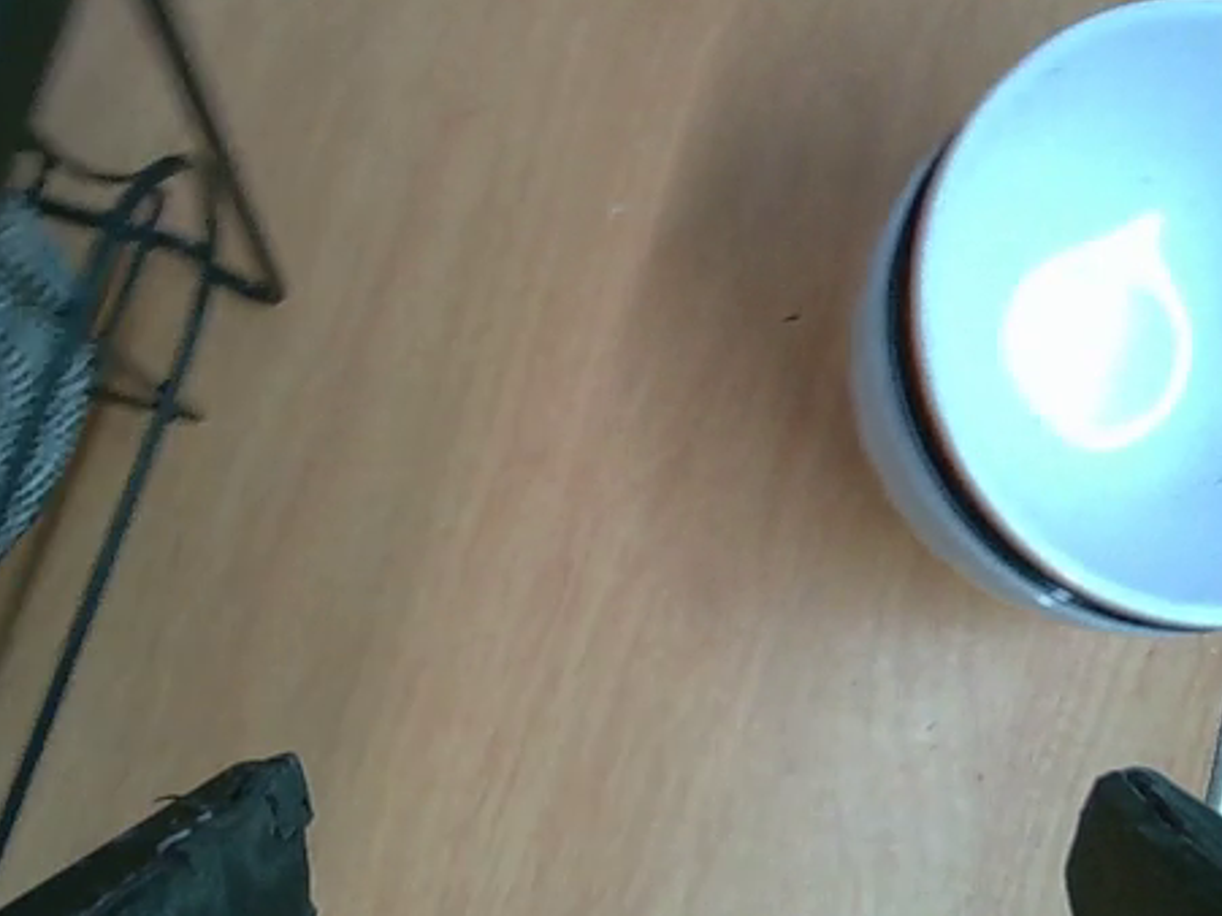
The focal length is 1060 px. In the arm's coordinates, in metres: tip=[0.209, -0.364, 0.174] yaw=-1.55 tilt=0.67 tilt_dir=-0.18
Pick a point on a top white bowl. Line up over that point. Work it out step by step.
Top white bowl: pixel (1209, 296)
Spot straight below the gripper: (592, 727)
Gap right in the picture ≈ 0.132 m
Gap up in the picture ≈ 0.096 m
Picture right, in the arm's axes = (cos(yaw), sin(yaw)) = (cos(-1.55), sin(-1.55)) = (0.021, -1.000)
Picture up, in the arm's axes = (-sin(yaw), cos(yaw)) = (1.000, 0.021)
Move = gap right · picture right + gap up · picture up = 0.132 · (0.021, -1.000) + 0.096 · (1.000, 0.021) = (0.099, -0.130) m
Target = tip + move = (0.209, -0.364) + (0.099, -0.130) = (0.308, -0.494) m
Distance to move = √(0.099² + (-0.130)²) = 0.163 m
Lined up already (within 0.02 m)? 0.163 ≥ 0.02, so no
